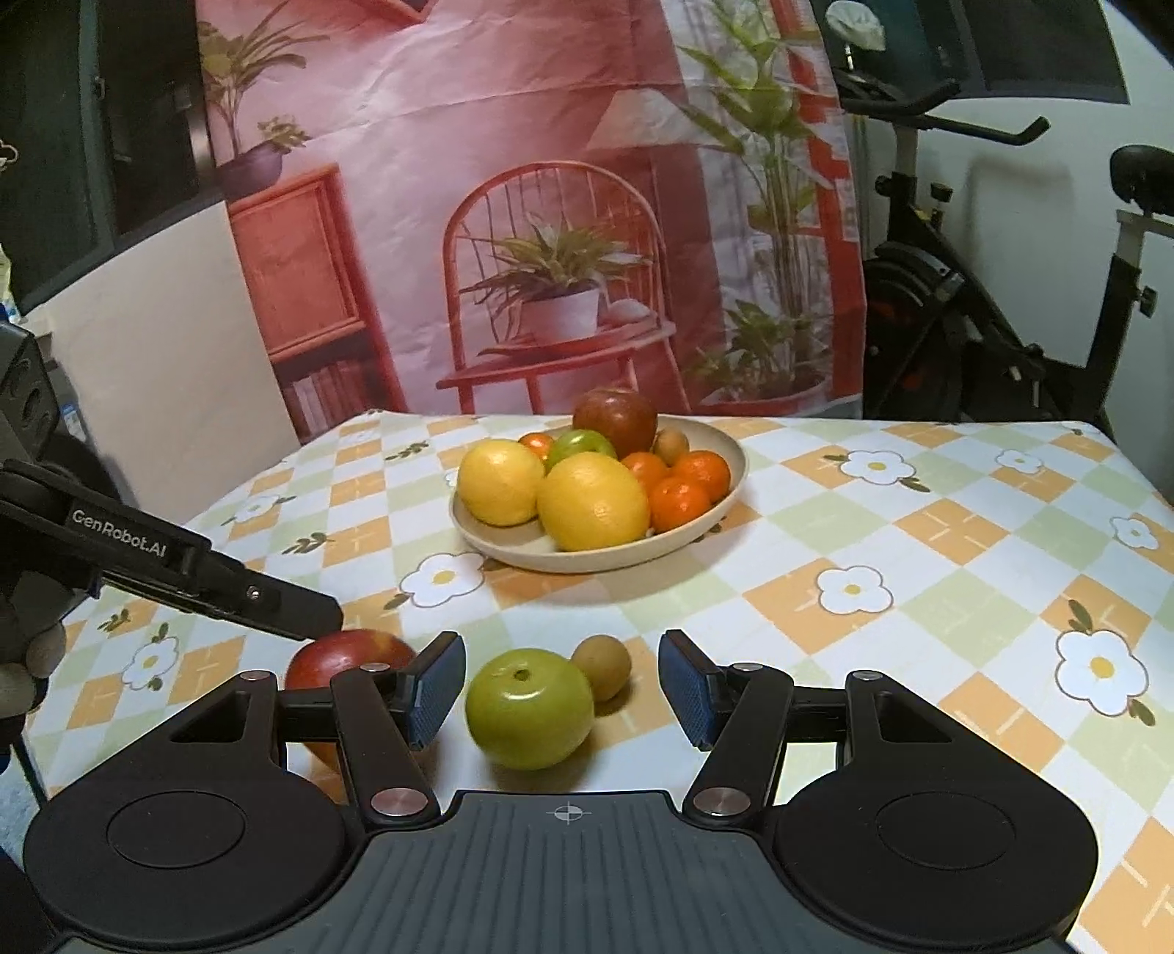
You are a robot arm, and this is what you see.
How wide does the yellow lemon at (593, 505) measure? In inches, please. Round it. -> 2 inches
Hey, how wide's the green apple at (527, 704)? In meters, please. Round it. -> 0.05 meters
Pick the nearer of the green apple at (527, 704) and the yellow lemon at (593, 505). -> The green apple
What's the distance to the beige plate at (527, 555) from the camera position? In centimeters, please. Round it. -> 28 centimeters
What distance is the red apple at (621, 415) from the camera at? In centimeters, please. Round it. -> 37 centimeters
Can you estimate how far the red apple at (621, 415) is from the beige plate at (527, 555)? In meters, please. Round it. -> 0.13 meters
